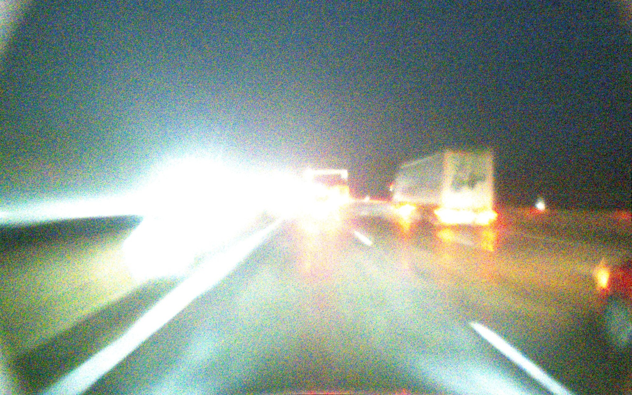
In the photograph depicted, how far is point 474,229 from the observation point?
2670cm

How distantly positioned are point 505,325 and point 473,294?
2.25 meters

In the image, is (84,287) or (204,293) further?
(204,293)

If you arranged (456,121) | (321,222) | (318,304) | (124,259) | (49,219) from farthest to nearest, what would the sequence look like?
(321,222) > (456,121) > (49,219) > (124,259) > (318,304)

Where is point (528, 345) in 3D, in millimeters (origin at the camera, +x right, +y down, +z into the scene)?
(2181, 1516, 5603)

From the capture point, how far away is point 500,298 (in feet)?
27.9

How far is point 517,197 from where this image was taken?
86.2 feet

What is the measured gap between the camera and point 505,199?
86.9ft

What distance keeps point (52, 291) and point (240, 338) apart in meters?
2.26

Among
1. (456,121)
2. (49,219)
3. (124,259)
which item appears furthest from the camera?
(456,121)

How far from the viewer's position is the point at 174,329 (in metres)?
6.20

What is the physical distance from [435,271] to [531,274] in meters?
1.94

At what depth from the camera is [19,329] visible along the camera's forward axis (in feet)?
17.1

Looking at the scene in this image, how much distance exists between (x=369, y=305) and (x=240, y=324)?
2049 mm

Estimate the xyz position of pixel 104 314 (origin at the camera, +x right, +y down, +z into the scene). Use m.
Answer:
(-2.84, 1.50, 6.95)

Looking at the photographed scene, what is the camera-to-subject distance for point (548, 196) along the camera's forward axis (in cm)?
2967

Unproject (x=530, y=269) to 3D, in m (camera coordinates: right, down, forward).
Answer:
(4.70, 1.61, 11.92)

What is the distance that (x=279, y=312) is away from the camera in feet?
23.4

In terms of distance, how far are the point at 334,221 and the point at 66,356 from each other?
2583cm

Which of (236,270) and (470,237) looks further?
(470,237)

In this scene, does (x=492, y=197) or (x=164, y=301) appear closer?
(x=164, y=301)

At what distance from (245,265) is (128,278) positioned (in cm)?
360

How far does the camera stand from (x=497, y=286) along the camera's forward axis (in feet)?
31.1
